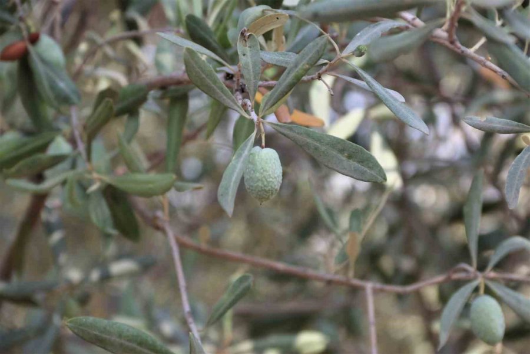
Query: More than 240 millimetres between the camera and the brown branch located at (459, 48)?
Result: Yes.
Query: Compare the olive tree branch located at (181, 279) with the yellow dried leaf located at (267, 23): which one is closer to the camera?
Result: Of the yellow dried leaf located at (267, 23) and the olive tree branch located at (181, 279), the one nearer the lens is the yellow dried leaf.
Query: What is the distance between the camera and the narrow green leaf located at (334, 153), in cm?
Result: The narrow green leaf located at (334, 153) is at a depth of 37.4 centimetres.
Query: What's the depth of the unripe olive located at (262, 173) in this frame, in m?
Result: From where the picture was taken, the unripe olive located at (262, 173) is about 0.355 metres away.
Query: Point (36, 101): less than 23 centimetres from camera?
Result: No.
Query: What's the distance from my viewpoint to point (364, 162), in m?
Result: The camera is separated from point (364, 162) by 0.371 metres.
